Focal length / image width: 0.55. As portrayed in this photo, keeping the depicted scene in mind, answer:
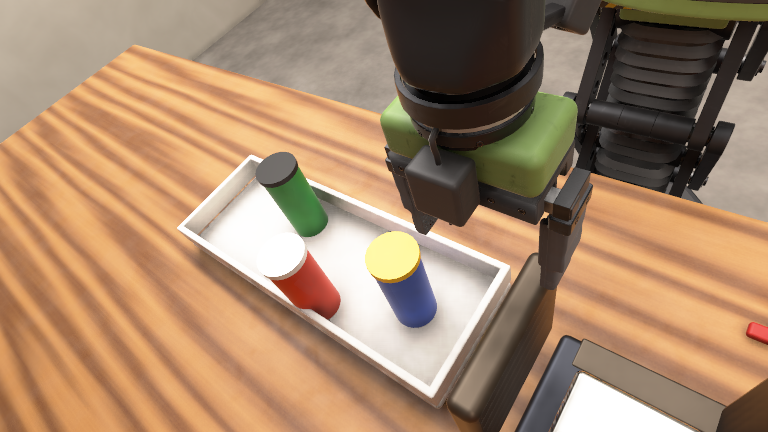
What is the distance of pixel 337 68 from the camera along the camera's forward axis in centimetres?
246.2

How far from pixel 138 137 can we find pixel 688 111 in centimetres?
113.8

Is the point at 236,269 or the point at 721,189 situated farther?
the point at 721,189

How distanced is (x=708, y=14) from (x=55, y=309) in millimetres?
1071

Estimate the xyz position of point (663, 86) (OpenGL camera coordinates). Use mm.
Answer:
(463, 215, -717)

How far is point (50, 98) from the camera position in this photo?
2.425m

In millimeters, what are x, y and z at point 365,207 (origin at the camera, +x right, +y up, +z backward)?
(-27, 12, -631)

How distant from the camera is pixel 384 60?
2.390 m

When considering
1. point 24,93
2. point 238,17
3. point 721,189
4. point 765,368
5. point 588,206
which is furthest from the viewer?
point 238,17

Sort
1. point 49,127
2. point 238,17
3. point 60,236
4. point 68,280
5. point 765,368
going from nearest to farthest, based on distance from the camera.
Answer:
point 765,368, point 68,280, point 60,236, point 49,127, point 238,17

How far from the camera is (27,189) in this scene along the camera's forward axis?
101.0 centimetres

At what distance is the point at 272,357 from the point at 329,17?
107.22 inches

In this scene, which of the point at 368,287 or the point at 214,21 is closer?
the point at 368,287

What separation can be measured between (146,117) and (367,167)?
654 mm

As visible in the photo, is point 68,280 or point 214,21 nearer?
point 68,280

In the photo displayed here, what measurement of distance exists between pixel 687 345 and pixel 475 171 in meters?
0.416

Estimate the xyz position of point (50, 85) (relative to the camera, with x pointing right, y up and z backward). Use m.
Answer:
(-1.855, 0.726, -2.405)

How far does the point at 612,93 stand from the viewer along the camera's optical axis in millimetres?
785

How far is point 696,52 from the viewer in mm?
648

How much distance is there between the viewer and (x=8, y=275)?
840 millimetres

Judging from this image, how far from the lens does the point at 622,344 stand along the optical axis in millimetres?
491

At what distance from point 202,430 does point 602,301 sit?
1.732ft

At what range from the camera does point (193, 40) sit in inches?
115.82
